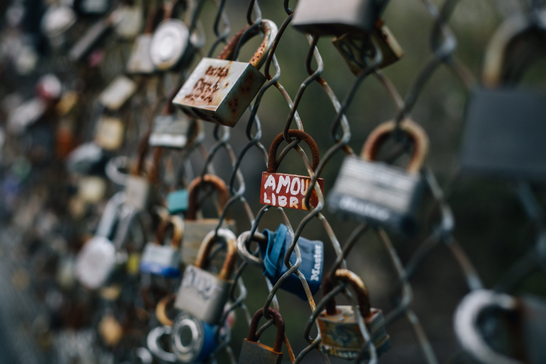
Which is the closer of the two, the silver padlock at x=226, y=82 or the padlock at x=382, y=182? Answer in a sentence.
Comparing how far the silver padlock at x=226, y=82 and the padlock at x=382, y=182 are from the camera, the nearer is the padlock.

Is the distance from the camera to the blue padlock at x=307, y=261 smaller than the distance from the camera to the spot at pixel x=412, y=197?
No.

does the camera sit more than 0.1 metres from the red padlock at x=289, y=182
Yes.

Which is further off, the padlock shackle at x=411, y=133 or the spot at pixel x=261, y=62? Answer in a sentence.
Comparing the padlock shackle at x=411, y=133 with the spot at pixel x=261, y=62, the object at greater depth is the spot at pixel x=261, y=62.

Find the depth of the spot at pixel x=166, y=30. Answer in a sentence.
Measured from the camera, the spot at pixel x=166, y=30 is 0.460 metres away.

